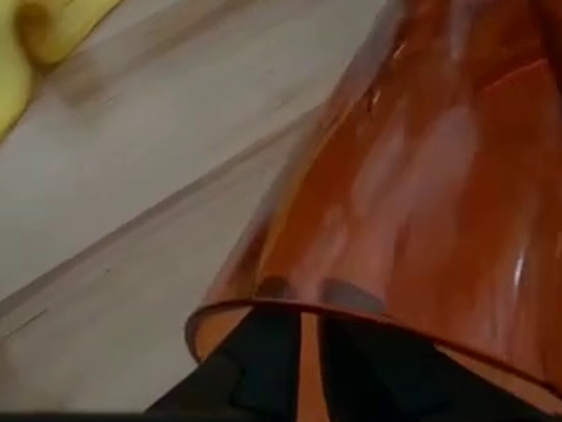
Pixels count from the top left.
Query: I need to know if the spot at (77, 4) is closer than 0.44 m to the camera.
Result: Yes
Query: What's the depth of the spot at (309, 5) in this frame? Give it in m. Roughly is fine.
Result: From the lens, the spot at (309, 5) is about 0.25 m away.
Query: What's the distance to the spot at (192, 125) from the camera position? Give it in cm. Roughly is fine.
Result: Along the camera's viewing axis, the spot at (192, 125) is 22 cm out.
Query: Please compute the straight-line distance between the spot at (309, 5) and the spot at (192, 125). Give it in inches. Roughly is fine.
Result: The distance of the spot at (309, 5) from the spot at (192, 125) is about 3 in.
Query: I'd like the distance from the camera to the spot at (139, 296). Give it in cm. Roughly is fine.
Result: Along the camera's viewing axis, the spot at (139, 296) is 18 cm out.
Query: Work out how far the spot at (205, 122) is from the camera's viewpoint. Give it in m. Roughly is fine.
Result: From where the picture was taken, the spot at (205, 122) is about 0.22 m away.
